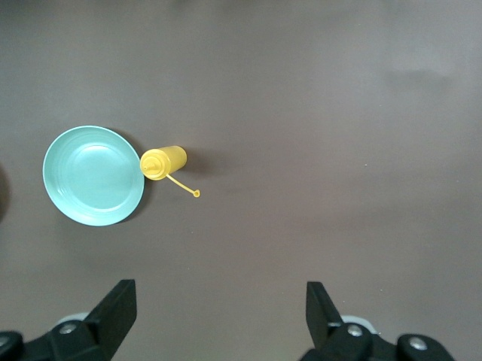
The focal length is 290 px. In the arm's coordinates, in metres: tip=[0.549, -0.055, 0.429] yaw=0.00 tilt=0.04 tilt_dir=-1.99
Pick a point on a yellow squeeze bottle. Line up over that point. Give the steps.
Yellow squeeze bottle: at (162, 162)
Going straight down, the gripper lands at: (238, 180)
Gap right in the picture ≈ -0.109 m
Gap up in the picture ≈ 0.048 m
Picture right, in the arm's axes = (cos(yaw), sin(yaw)) = (cos(0.00), sin(0.00)) = (1.000, 0.000)
Picture up, in the arm's axes = (-sin(yaw), cos(yaw)) = (0.000, 1.000)
Move = gap right × picture right + gap up × picture up = -0.109 × (1.000, 0.000) + 0.048 × (0.000, 1.000) = (-0.109, 0.048) m
Target = tip + move = (0.549, -0.055) + (-0.109, 0.048) = (0.440, -0.007) m
Length of the move = √((-0.109)² + 0.048²) = 0.119 m
Lined up already (within 0.02 m)? 0.119 ≥ 0.02, so no
